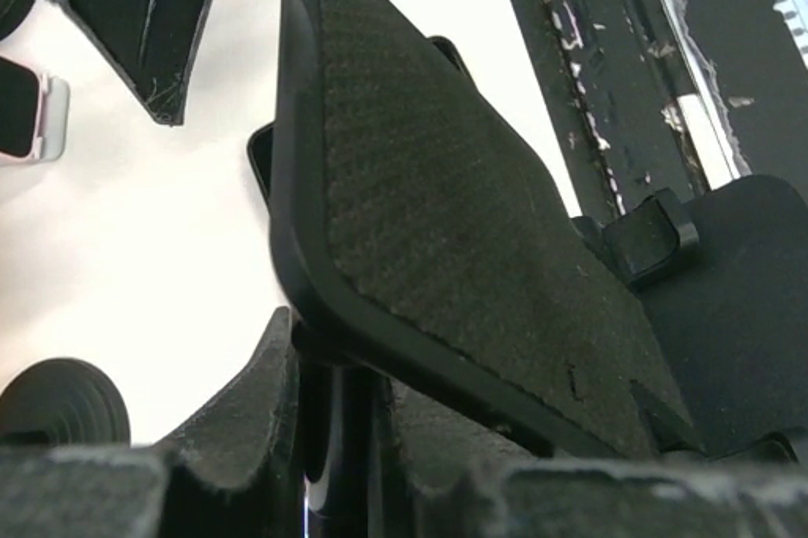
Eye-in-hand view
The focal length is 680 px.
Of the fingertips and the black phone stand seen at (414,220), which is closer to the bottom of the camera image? the fingertips
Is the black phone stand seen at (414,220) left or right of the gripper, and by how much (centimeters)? right: 0.9
